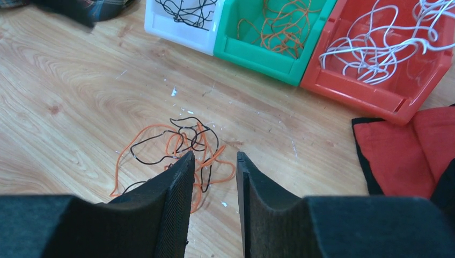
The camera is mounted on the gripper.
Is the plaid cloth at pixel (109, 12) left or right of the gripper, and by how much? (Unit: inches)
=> left: 7.8 inches
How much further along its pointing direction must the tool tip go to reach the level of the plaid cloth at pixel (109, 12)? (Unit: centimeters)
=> approx. 33.0 centimeters
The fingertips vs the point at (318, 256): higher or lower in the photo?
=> higher
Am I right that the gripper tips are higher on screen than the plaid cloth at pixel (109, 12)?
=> no
